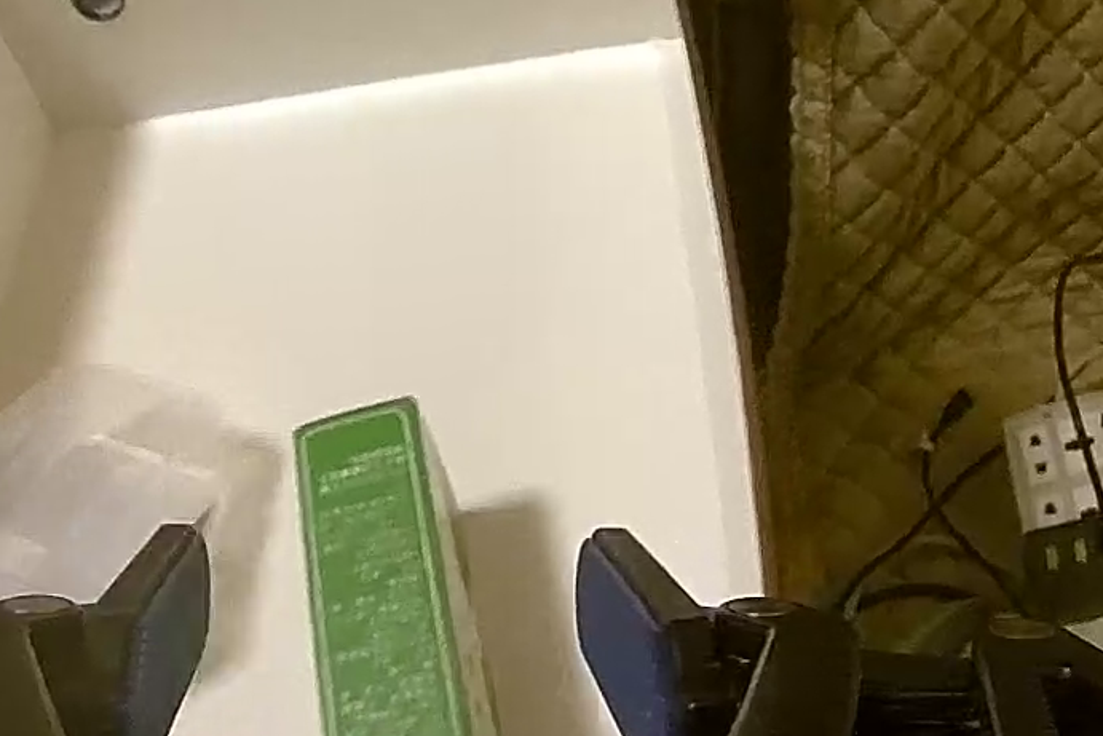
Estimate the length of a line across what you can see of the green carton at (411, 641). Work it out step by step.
True span ≈ 3.4 cm
Endpoints: (314, 652), (475, 634)
Span in pixels = √((475 − 314)² + (652 − 634)²) = 162 px
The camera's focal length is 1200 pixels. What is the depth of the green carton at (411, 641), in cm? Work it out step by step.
Depth = focal length × true span / span in pixels = 1200 × 3.4 / 162 = 25.2 cm
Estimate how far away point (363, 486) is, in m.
0.27
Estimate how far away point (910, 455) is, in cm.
64.0
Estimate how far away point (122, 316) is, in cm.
40.0
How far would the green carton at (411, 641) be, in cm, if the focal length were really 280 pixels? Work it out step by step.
Depth = focal length × true span / span in pixels = 280 × 3.4 / 162 = 5.9 cm
